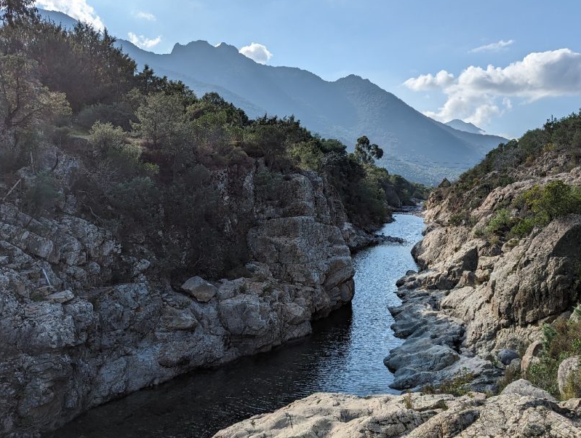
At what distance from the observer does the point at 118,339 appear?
34.9m

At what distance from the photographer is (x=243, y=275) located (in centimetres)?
4626

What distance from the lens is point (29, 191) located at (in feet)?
113

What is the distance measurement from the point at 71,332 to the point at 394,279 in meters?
50.8

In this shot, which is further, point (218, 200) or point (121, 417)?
point (218, 200)

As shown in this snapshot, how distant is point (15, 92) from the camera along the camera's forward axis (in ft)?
129

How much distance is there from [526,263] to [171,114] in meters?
37.4

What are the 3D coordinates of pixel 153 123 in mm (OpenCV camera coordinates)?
(-13701, -9566, 48587)

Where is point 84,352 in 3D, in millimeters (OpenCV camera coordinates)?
(-14182, 9299, 32649)

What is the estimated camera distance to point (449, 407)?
18.1m

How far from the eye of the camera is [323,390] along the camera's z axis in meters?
34.3

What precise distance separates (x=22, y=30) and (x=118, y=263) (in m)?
40.4

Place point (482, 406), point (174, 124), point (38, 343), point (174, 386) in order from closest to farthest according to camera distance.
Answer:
point (482, 406), point (38, 343), point (174, 386), point (174, 124)

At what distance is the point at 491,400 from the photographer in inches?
653

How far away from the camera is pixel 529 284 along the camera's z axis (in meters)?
35.3

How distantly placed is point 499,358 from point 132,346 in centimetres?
2828

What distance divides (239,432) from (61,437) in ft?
39.7

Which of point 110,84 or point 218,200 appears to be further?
point 110,84

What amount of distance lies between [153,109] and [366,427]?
40.0 meters

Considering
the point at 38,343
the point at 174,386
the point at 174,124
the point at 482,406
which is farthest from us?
the point at 174,124

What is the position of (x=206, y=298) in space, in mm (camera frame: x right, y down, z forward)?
(-7418, 7125, 41303)

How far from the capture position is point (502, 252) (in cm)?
4946

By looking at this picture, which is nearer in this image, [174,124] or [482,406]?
[482,406]
